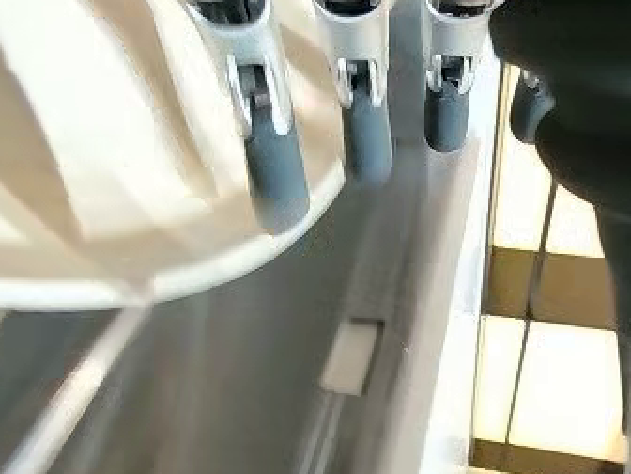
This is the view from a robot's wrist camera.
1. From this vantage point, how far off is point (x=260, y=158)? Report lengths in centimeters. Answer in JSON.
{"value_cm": 14.5}
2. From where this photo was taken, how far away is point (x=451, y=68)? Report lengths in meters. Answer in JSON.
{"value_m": 0.146}
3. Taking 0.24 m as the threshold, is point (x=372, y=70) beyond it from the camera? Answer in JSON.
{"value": false}
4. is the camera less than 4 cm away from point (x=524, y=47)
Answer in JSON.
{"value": false}
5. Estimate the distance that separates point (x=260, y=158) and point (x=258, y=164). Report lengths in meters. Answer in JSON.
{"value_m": 0.002}
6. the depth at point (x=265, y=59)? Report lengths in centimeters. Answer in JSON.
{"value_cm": 12.9}
